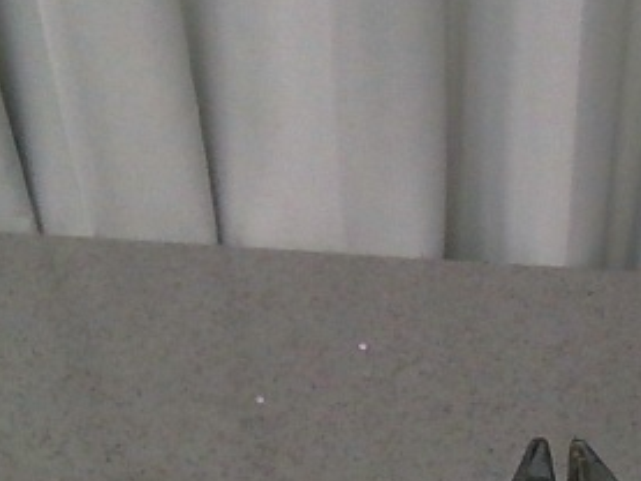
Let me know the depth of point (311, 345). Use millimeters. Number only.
614
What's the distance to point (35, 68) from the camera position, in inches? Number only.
27.3
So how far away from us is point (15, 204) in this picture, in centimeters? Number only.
75.7
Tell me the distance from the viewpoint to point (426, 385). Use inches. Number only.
22.3
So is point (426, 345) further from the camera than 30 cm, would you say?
Yes.
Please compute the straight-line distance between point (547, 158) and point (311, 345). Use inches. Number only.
8.2
